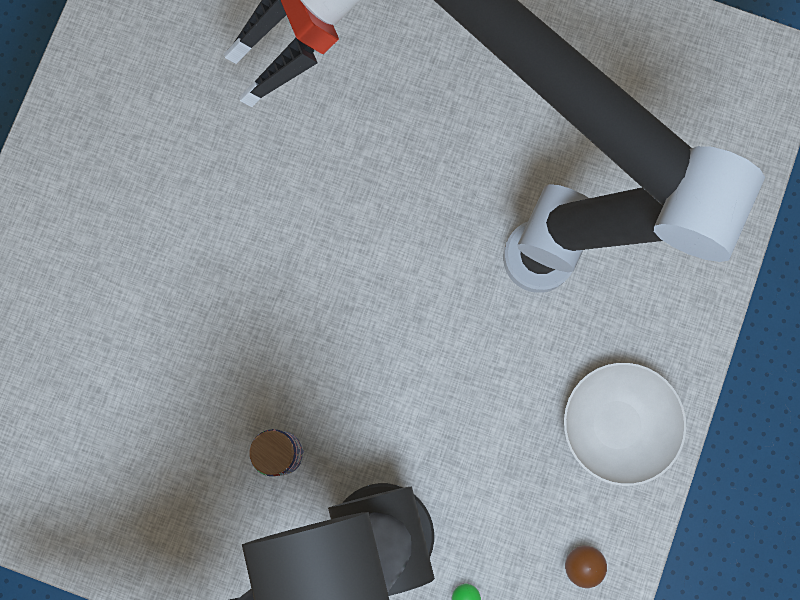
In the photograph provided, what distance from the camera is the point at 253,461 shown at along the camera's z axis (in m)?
1.367

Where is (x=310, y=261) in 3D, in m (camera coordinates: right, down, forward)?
(-0.130, -0.056, 1.546)

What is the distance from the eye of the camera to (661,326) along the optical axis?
1534 mm

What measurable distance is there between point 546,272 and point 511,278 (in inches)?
2.30

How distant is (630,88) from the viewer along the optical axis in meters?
1.587

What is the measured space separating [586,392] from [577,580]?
256 mm

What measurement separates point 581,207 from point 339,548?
0.557 metres

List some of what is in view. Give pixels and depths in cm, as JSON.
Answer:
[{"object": "jar", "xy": [276, 453], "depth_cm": 136.9}, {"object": "bowl", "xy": [625, 424], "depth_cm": 150.9}]

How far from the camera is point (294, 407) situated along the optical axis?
1.514 m

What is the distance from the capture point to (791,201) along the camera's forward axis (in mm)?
2319

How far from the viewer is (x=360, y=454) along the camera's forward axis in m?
1.505

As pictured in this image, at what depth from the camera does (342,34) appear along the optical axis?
5.240ft

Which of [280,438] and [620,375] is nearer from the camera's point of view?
[280,438]

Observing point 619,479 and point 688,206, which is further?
point 619,479

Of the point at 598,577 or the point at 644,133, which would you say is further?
the point at 598,577

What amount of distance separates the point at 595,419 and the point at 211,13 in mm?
824

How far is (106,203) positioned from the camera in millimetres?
1557

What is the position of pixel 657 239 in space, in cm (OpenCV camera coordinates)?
(26.8, -6.3, 111.1)
